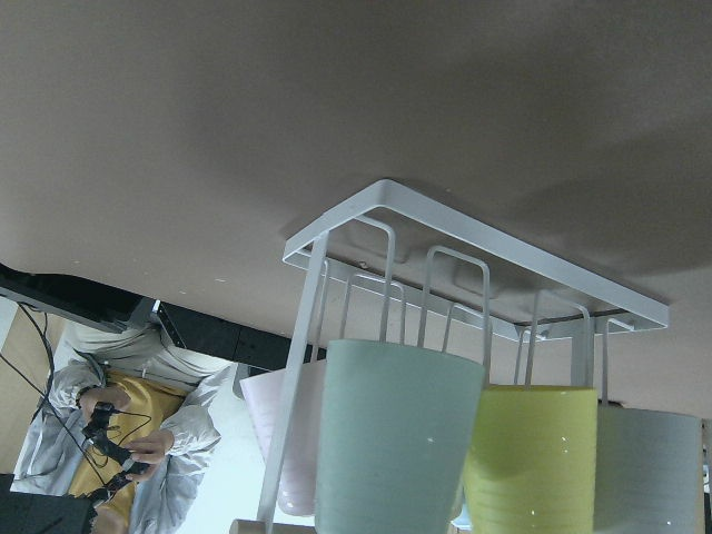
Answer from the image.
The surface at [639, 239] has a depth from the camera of 25.7 cm.
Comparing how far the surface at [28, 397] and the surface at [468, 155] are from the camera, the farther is the surface at [28, 397].
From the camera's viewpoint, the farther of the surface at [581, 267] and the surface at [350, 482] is the surface at [581, 267].
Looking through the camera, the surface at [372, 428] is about 20.7 cm away.
